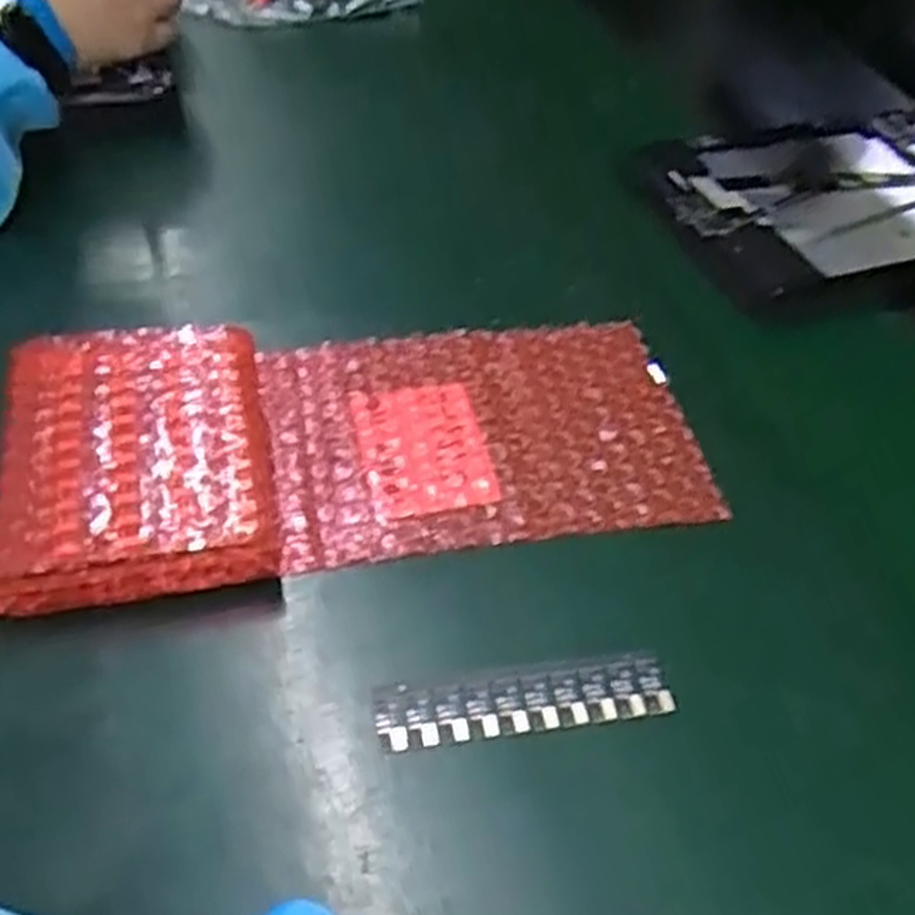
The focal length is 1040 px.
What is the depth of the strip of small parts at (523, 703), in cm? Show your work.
Edges: (373, 722), (665, 680)
Real size ≈ 10.0 cm
Apparent size = √((665 - 373)² + (722 - 680)²) = 295 px
Distance from the camera = focal length · real size / apparent size = 1040 · 10.0 / 295 = 35.3 cm
